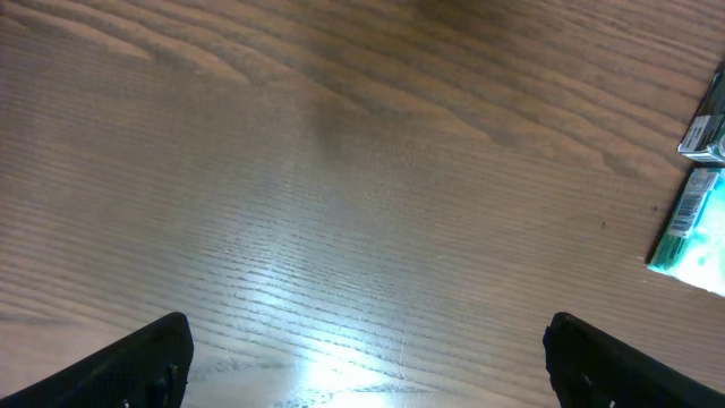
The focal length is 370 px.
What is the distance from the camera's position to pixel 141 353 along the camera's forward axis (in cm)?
7.5

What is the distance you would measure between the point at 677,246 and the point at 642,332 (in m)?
0.072

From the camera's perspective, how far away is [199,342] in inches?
10.06

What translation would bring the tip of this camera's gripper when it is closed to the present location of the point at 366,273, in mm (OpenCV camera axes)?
(1, 14, 158)

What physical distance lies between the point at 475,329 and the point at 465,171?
11.2 cm

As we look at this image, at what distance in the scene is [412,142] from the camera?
243mm

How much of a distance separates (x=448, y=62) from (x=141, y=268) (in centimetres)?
24.6

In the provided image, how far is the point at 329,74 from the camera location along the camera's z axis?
23.6 centimetres

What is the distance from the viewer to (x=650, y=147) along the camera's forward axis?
249 mm

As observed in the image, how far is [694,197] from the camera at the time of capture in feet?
0.785

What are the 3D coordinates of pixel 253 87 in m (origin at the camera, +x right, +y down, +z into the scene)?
(-0.072, -0.075, 0.235)

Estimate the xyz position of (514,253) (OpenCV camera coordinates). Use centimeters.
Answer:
(10.4, 3.4, 25.5)

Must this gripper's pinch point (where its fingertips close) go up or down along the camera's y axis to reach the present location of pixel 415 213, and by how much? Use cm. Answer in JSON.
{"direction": "up", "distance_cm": 2.8}

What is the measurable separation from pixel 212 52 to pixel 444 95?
0.151 metres

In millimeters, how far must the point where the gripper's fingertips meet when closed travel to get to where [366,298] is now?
163

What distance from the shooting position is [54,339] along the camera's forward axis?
251 millimetres

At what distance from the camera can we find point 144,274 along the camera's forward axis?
0.813 ft

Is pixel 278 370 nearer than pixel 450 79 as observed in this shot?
No

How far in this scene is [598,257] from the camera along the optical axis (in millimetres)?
257

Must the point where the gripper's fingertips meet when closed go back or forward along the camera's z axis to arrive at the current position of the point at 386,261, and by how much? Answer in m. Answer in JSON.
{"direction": "forward", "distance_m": 0.157}

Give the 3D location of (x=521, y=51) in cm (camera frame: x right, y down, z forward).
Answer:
(10.1, -10.0, 23.8)

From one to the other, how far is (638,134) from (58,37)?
382 mm

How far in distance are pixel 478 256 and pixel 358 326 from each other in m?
0.097
